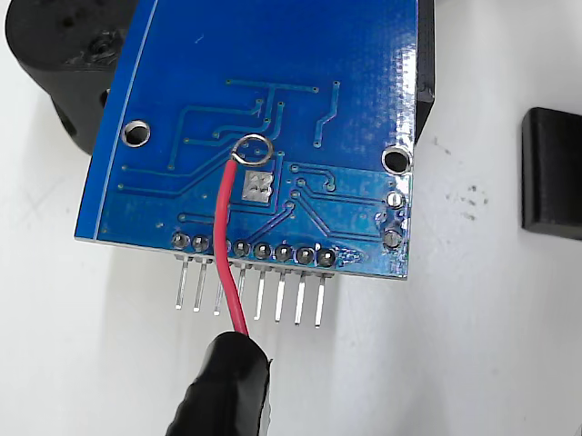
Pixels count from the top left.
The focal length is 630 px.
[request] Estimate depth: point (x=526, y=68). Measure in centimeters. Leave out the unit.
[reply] 26.4
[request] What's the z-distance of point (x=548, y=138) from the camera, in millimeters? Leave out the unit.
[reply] 238
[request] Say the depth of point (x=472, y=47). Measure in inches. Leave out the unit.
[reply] 10.5
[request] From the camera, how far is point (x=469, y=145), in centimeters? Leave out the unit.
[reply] 25.2
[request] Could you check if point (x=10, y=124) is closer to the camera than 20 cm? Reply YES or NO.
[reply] NO
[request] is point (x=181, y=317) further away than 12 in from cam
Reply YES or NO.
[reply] NO
